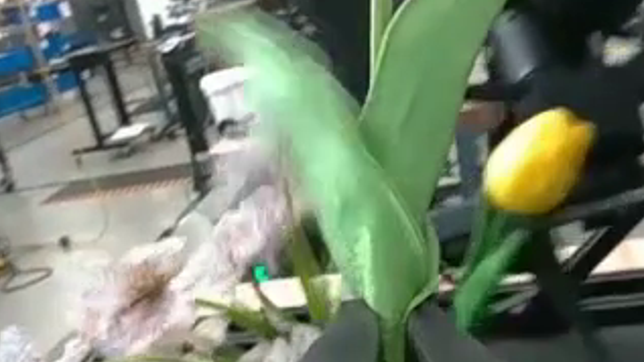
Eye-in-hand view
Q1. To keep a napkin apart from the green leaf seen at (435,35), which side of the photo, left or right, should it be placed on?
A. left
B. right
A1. A.

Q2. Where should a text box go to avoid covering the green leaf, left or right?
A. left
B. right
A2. A.

